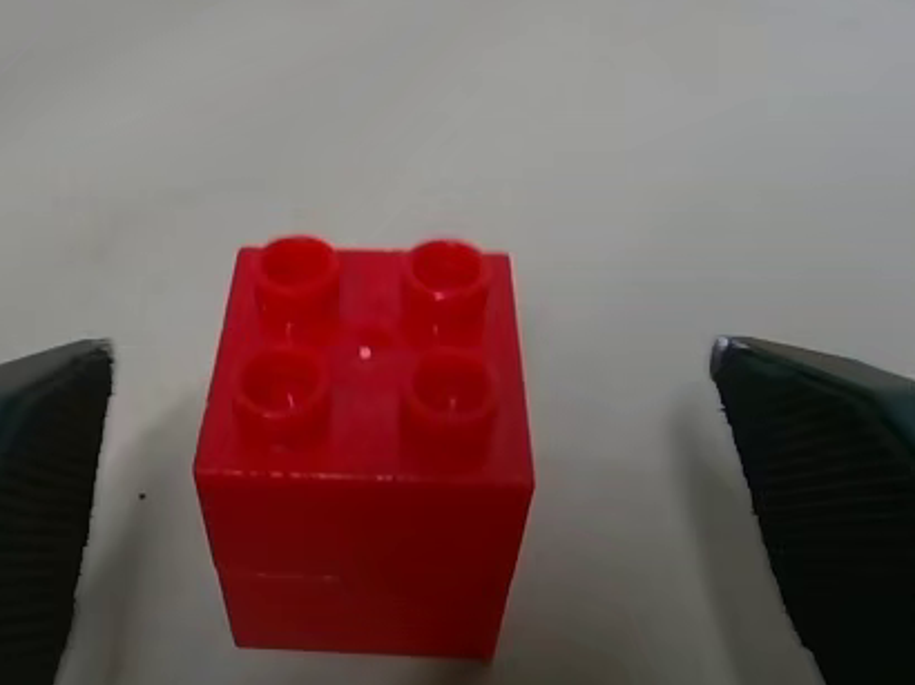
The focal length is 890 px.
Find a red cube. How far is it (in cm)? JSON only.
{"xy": [369, 440], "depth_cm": 8.3}
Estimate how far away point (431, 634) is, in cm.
9.7
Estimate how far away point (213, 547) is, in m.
0.09
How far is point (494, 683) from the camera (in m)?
0.10
